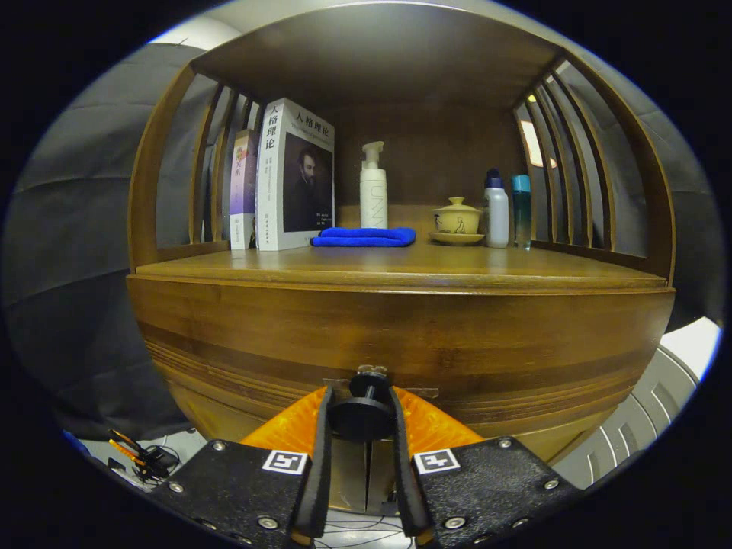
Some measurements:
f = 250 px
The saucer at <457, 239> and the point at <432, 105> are 0.376 metres apart.
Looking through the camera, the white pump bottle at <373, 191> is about 0.385 metres away.
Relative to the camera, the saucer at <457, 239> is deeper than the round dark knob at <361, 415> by 0.241 metres.
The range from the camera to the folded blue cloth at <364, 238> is 0.346 metres.
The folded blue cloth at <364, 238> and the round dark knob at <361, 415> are 0.276 metres apart.
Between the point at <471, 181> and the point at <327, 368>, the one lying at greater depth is the point at <471, 181>.
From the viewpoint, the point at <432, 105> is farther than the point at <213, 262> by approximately 0.208 metres.
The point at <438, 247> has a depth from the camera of 0.323 metres.
